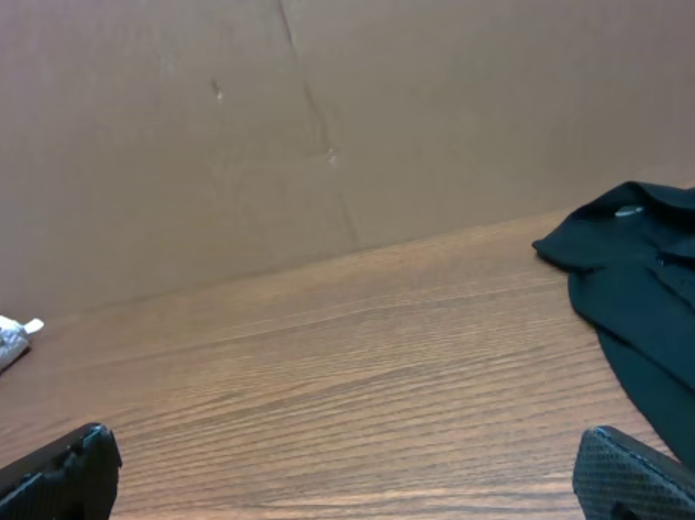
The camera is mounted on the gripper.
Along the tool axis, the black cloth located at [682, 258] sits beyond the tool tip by two hundred eighty-eight millimetres.
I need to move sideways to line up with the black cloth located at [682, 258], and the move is two hundred sixty-six millimetres right.
